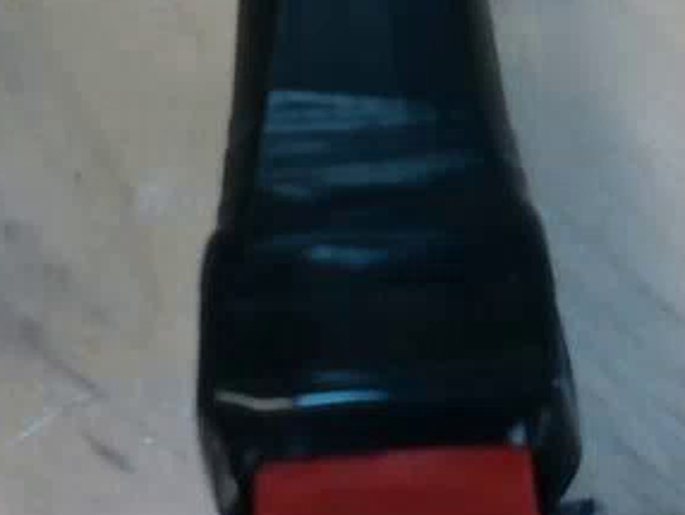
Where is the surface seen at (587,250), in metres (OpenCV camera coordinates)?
(0.028, -0.001, 0.165)

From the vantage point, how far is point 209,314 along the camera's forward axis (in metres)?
0.102

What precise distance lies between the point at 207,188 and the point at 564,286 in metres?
0.042

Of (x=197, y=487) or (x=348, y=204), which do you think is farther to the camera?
(x=197, y=487)

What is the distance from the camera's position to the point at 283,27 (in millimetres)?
117

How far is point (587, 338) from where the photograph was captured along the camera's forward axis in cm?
16.2

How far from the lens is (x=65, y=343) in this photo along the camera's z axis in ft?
0.536

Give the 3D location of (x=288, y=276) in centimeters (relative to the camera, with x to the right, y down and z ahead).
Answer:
(-0.4, 0.1, 10.3)

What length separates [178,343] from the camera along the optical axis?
0.535 feet

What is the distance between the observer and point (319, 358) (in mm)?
99

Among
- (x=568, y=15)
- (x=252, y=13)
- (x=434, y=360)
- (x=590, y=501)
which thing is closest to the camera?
(x=434, y=360)

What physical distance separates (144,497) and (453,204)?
0.219ft

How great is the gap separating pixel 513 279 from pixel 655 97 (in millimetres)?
75

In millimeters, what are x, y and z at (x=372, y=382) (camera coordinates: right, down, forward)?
(2, 8, 97)

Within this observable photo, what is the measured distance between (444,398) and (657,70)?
0.086m

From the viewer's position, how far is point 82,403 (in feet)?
0.529

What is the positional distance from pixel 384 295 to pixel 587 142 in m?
0.074

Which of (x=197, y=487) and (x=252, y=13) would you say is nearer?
(x=252, y=13)

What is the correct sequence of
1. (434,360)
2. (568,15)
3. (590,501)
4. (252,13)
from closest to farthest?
(434,360), (252,13), (590,501), (568,15)

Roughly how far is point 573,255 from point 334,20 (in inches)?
2.26

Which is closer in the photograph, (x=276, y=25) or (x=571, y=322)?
(x=276, y=25)

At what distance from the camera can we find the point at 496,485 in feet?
0.311

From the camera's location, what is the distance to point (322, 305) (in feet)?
0.332
